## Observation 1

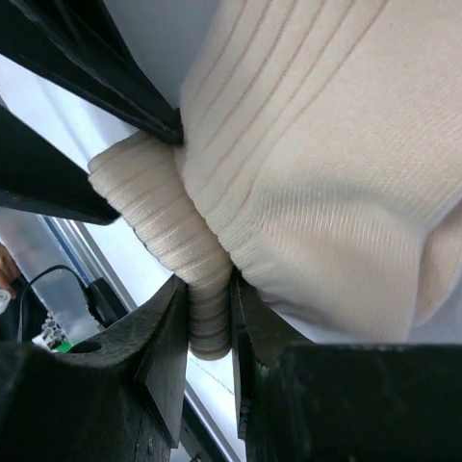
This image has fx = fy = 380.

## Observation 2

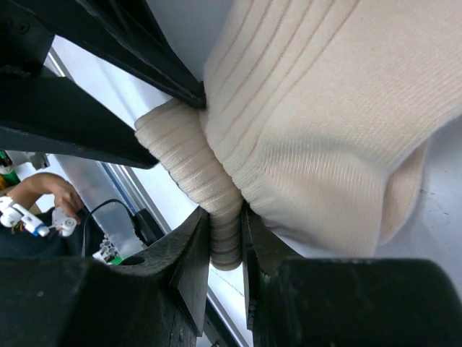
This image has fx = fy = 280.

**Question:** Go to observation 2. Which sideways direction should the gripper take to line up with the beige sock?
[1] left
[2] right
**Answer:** [2]

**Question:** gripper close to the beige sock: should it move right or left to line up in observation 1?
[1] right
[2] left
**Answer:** [1]

